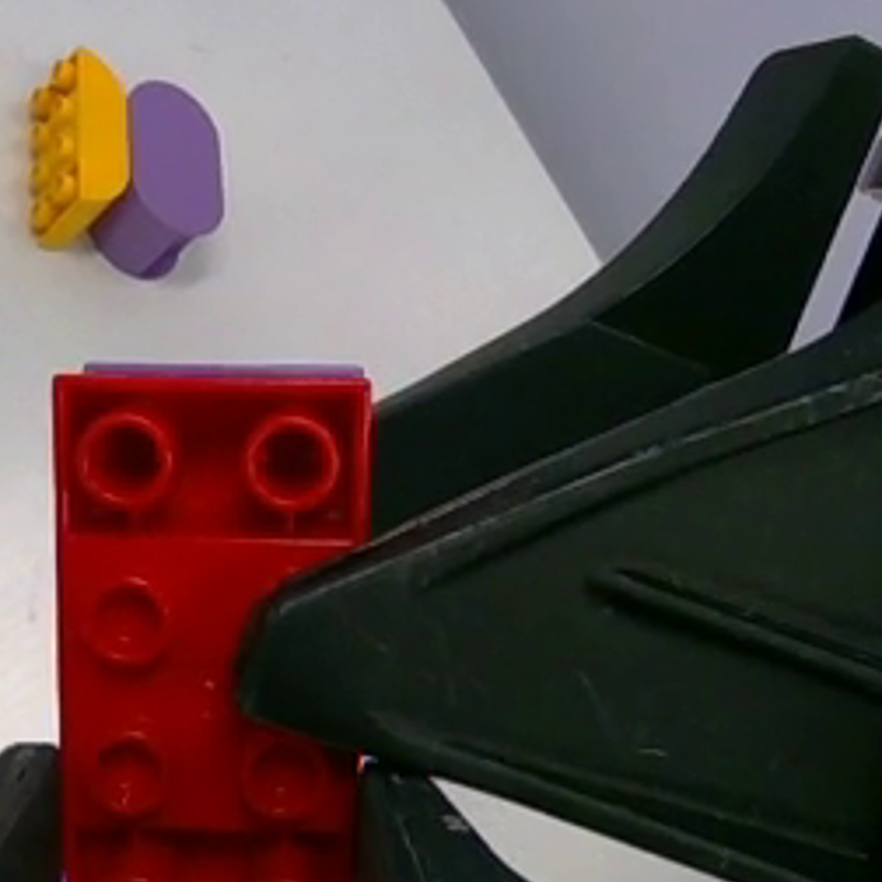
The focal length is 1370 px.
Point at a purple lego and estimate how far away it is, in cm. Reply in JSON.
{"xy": [176, 197], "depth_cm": 47.1}
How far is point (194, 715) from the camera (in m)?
0.138
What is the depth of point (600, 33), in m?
0.674
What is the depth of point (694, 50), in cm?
65.0
